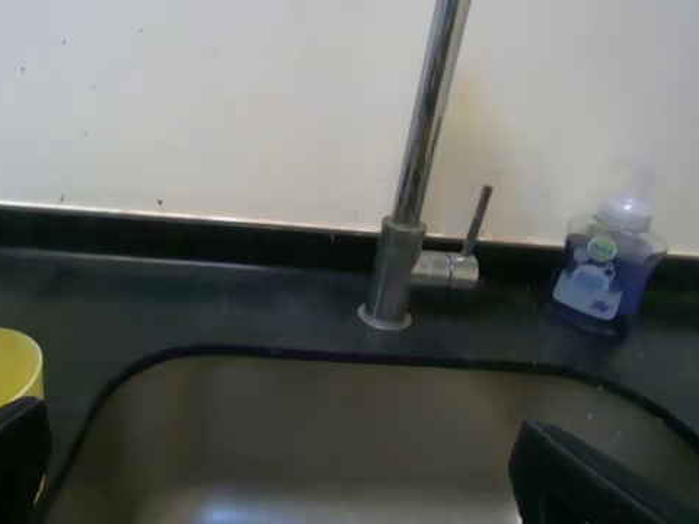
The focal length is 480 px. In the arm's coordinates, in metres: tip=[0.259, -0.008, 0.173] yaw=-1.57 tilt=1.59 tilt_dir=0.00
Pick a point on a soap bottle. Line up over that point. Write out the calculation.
Soap bottle: pixel (603, 270)
Going straight down, the gripper lands: below the picture
Gap right in the picture ≈ 0.292 m
Gap up in the picture ≈ 0.315 m
Picture right, in the arm's axes = (cos(yaw), sin(yaw)) = (cos(-1.57), sin(-1.57)) = (0.001, -1.000)
Picture up, in the arm's axes = (-sin(yaw), cos(yaw)) = (1.000, 0.001)
Move = gap right × picture right + gap up × picture up = 0.292 × (0.001, -1.000) + 0.315 × (1.000, 0.001) = (0.315, -0.292) m
Goal = tip + move = (0.259, -0.008) + (0.315, -0.292) = (0.574, -0.300) m
Distance to move = √(0.315² + (-0.292)²) = 0.430 m
Lined up already (within 0.02 m)? 0.430 ≥ 0.02, so no
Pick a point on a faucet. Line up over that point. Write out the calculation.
Faucet: pixel (414, 191)
Going straight down, the gripper lands: below the picture
Gap right in the picture ≈ 0.101 m
Gap up in the picture ≈ 0.292 m
Picture right, in the arm's axes = (cos(yaw), sin(yaw)) = (cos(-1.57), sin(-1.57)) = (0.001, -1.000)
Picture up, in the arm's axes = (-sin(yaw), cos(yaw)) = (1.000, 0.001)
Move = gap right × picture right + gap up × picture up = 0.101 × (0.001, -1.000) + 0.292 × (1.000, 0.001) = (0.292, -0.101) m
Goal = tip + move = (0.259, -0.008) + (0.292, -0.101) = (0.551, -0.109) m
Distance to move = √(0.292² + (-0.101)²) = 0.309 m
Lined up already (within 0.02 m)? 0.309 ≥ 0.02, so no
